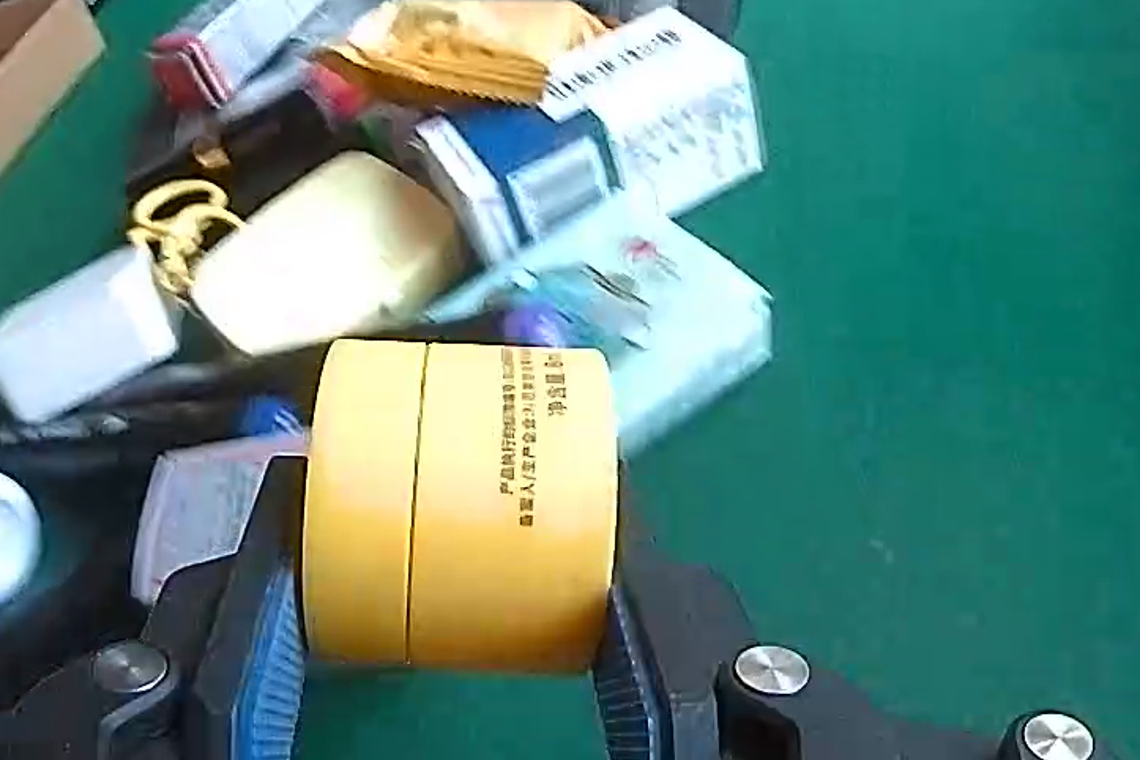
<question>To drag a selection box from the center of the yellow packet @ (423, 48) to the center of the yellow roll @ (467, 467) in top-origin pixel coordinates, would the y displacement be negative or positive?</question>
<answer>Positive.</answer>
<question>To stretch a string straight from the camera to one object, which needs the shorter string, the yellow roll or the yellow packet @ (423, 48)?</question>
<answer>The yellow roll.</answer>
<question>Suppose the yellow packet @ (423, 48) and the yellow roll were aligned directly in front of the lens, one behind the other. Which would be hidden, the yellow roll or the yellow packet @ (423, 48)?</question>
<answer>The yellow packet.</answer>
<question>If pixel rows were numbered from the bottom of the photo upward, which of the yellow roll or the yellow packet @ (423, 48) would sit on a lower-numbered row?</question>
<answer>The yellow roll.</answer>
